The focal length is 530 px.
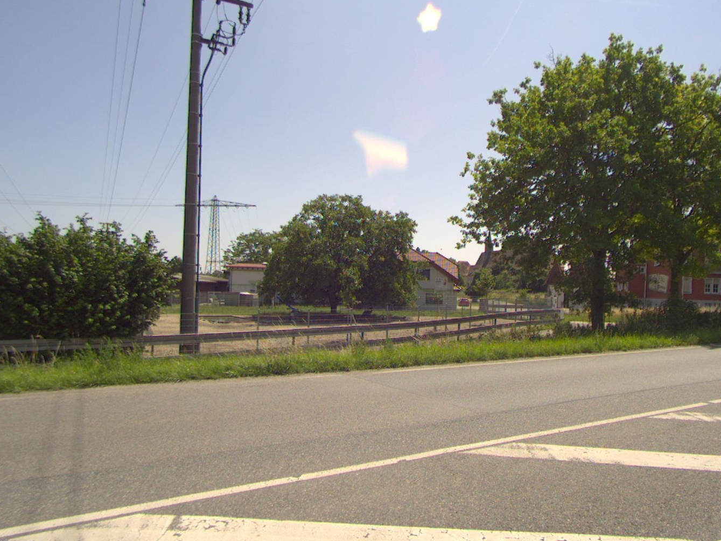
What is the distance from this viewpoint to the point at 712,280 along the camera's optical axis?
71.1m

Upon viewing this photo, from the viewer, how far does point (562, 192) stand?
74.7 ft

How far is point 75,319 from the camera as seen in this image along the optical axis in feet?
50.4

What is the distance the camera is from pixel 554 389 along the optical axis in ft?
27.5

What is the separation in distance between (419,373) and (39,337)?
1144 centimetres

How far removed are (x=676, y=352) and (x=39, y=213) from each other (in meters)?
17.8

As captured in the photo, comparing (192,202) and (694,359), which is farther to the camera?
(192,202)

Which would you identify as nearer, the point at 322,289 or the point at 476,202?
the point at 476,202

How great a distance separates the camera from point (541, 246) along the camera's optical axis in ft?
72.0

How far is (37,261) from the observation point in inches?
596

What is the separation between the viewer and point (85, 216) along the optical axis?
17.4 meters

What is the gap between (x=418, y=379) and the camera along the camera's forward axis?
8.97 meters

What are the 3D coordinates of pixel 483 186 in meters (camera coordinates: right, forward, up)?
(5.94, 25.69, 3.86)

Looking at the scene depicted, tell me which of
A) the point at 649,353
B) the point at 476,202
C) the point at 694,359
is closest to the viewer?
the point at 694,359

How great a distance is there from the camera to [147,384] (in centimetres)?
801

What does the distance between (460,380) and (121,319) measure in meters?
11.7

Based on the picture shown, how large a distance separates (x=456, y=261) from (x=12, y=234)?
5795 centimetres

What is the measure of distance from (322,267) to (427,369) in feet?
113

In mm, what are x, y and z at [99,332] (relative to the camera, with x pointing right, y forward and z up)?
(-7759, 15771, -1780)

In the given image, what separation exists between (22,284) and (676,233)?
2285cm

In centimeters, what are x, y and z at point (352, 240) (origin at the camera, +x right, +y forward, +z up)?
(-62, 4461, 246)

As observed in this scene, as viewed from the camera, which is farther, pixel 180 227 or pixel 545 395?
pixel 180 227

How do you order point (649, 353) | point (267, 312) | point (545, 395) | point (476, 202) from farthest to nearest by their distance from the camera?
point (267, 312), point (476, 202), point (649, 353), point (545, 395)
